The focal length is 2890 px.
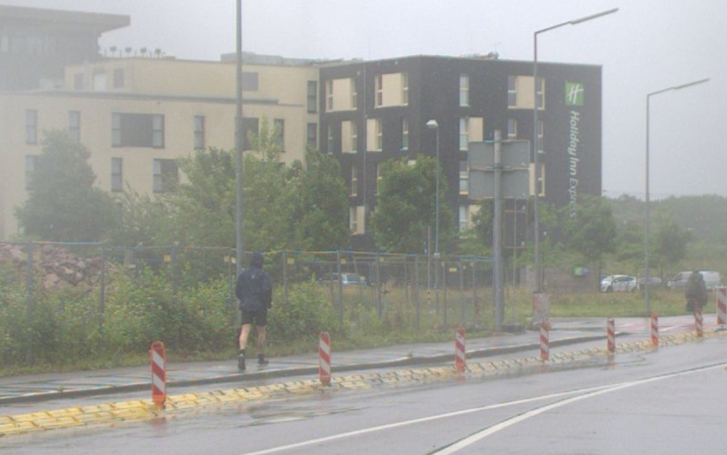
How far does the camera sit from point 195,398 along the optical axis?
104 ft

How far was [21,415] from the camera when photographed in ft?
94.7

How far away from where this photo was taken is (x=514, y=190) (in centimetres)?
7394

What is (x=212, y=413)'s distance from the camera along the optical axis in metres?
32.8

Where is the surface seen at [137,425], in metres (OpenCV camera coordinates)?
(-2.34, 2.04, 29.99)

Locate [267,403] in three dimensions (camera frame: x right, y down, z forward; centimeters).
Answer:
(-116, 212, 3497)

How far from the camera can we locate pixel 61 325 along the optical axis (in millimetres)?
44132

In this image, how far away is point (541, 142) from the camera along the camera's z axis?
242 ft

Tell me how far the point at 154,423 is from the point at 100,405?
646 millimetres

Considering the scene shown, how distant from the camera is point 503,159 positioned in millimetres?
73867

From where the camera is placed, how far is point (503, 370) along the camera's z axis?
47.6 metres

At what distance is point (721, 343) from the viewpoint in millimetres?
73068

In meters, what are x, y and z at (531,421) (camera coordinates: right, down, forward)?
(1.66, 1.90, 28.50)
